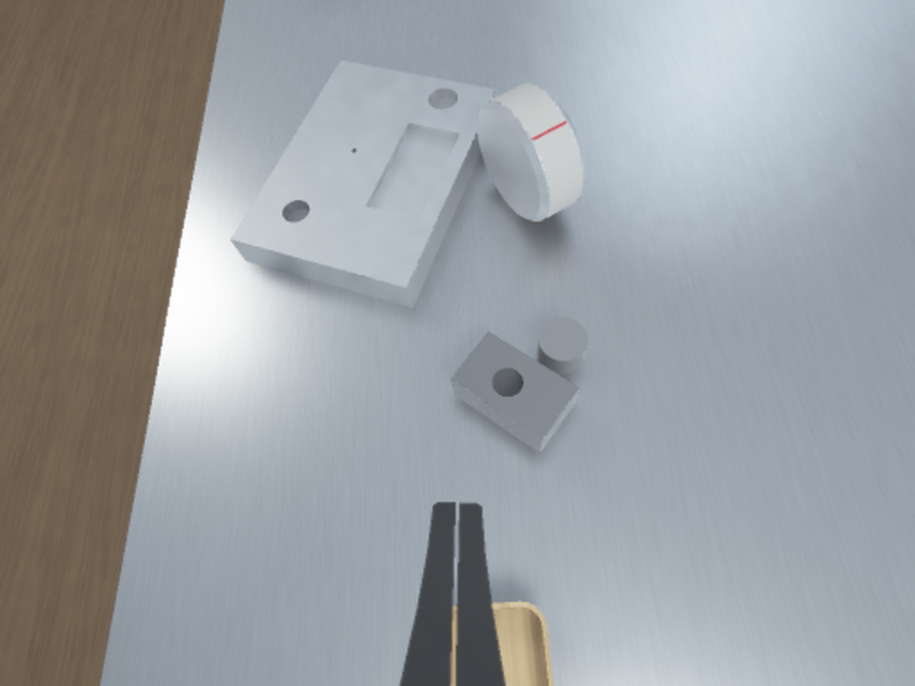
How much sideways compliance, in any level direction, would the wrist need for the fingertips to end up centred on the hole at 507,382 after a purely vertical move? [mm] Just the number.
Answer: 106
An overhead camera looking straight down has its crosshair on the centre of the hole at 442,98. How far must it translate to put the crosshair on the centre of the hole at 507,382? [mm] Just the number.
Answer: 238
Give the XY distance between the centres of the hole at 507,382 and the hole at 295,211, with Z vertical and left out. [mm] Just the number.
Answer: 196
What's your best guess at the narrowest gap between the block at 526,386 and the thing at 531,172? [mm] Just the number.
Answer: 89
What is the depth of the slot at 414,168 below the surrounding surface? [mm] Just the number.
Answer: 5
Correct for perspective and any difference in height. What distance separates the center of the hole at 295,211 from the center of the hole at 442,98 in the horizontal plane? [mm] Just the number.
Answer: 144
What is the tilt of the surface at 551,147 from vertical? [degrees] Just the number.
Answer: 50
